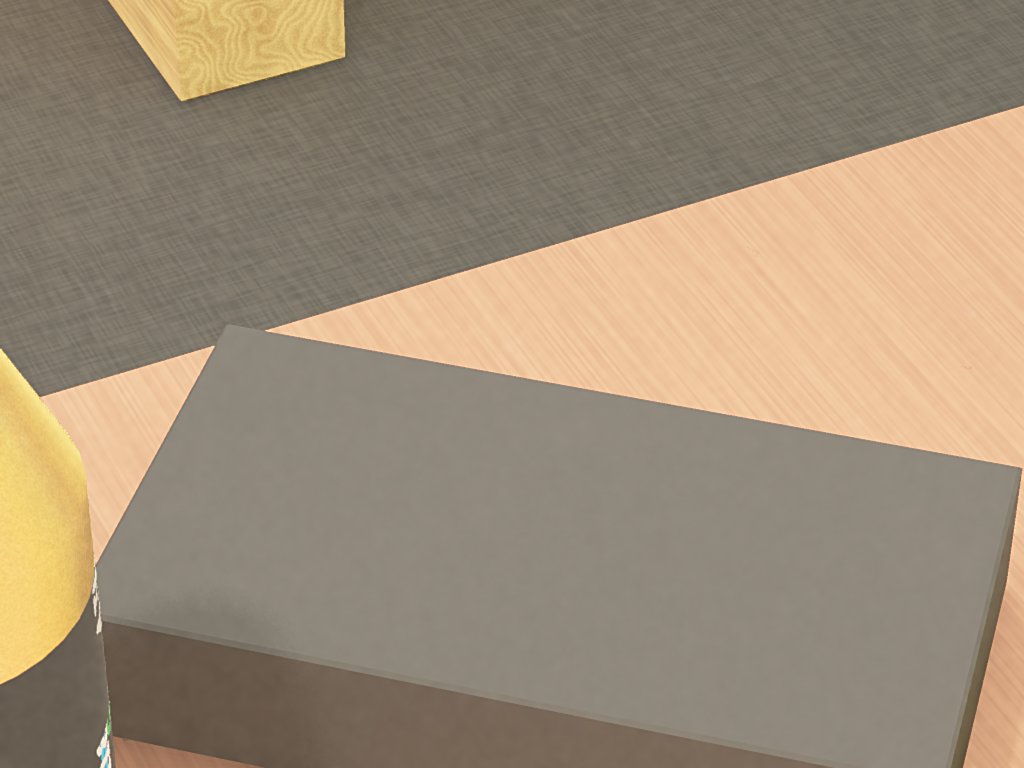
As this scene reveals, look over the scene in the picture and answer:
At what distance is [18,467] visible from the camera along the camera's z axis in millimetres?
485

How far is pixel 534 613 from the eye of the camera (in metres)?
0.605

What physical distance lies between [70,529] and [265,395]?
16.0 centimetres

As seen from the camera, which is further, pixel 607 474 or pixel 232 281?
pixel 232 281

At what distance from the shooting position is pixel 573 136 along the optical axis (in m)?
2.034

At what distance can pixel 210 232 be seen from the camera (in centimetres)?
195.8

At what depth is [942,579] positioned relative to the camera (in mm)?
613

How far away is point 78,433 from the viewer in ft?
2.266

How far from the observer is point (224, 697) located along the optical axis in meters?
0.608

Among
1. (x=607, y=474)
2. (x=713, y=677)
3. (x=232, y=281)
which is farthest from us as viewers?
(x=232, y=281)

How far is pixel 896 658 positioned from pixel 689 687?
38 mm

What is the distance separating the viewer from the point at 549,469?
0.635 m

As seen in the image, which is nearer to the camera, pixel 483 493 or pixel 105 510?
pixel 483 493

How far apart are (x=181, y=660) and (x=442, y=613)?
0.048 meters

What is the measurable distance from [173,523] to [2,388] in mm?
141

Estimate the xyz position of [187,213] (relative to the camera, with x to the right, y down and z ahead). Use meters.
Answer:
(-0.191, -0.100, 1.972)

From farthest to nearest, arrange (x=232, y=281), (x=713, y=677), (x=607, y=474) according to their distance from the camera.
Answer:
(x=232, y=281) > (x=607, y=474) > (x=713, y=677)

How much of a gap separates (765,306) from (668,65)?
4.533ft

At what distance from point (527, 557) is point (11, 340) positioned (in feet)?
4.254

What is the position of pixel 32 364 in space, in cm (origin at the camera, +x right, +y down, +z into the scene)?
(-26.7, -1.1, 186.4)

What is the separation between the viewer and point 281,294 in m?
1.914

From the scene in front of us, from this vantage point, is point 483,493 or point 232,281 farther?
point 232,281

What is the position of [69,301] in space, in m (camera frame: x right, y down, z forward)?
(-0.252, -0.047, 1.908)
